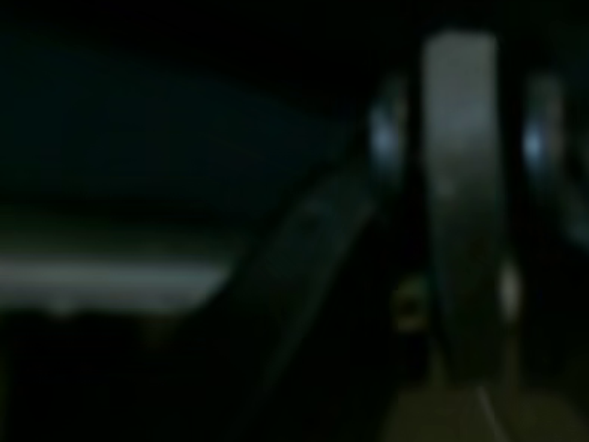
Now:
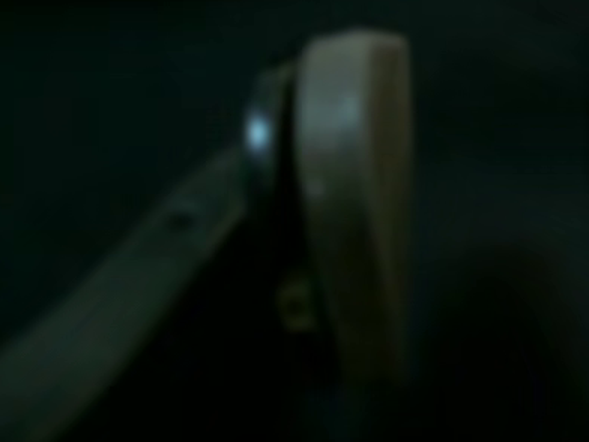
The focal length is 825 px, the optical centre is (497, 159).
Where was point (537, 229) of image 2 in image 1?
out of view
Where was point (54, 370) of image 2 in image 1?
on the gripper
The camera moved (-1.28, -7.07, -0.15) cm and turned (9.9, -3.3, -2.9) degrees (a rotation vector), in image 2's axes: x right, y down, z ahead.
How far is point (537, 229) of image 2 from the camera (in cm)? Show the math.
In image 1: out of view, so can't triangulate
Depth ≈ 16.0 cm
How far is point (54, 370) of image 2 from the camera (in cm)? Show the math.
In image 1: it moves with the camera, so can't triangulate
Depth ≈ 6.3 cm
